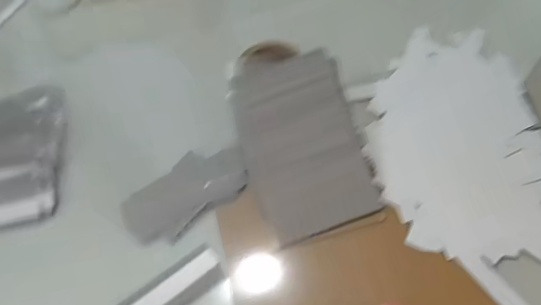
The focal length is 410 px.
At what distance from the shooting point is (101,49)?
63.1 centimetres

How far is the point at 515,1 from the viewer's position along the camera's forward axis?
705 mm

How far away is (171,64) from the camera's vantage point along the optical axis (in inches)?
26.61

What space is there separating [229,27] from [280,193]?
363mm

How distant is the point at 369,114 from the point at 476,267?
225 millimetres

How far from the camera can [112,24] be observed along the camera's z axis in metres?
0.64

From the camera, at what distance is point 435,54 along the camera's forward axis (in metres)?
0.56

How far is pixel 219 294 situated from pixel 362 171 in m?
0.21

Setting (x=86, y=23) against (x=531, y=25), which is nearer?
(x=86, y=23)

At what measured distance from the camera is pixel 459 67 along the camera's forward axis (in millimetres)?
545

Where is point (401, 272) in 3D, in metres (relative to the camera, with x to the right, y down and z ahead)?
(0.144, 0.132, 0.435)

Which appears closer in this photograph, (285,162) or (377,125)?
(285,162)

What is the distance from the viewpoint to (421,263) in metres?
0.43

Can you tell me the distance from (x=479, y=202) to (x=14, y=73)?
78.4 centimetres

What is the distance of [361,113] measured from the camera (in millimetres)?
523

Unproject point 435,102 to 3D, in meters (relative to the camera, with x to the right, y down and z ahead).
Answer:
(0.228, -0.069, 0.545)

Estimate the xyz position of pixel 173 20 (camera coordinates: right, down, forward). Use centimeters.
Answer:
(-15.7, -21.7, 68.0)

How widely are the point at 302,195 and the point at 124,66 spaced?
369 millimetres

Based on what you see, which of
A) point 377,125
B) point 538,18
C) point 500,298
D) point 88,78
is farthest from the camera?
point 538,18

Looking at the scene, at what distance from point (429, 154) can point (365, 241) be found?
149 millimetres

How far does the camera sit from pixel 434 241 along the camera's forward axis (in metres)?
0.43

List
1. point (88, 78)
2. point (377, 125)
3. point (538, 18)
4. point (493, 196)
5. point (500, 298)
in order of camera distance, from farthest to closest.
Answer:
point (538, 18) > point (88, 78) > point (377, 125) > point (493, 196) > point (500, 298)

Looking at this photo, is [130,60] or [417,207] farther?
[130,60]
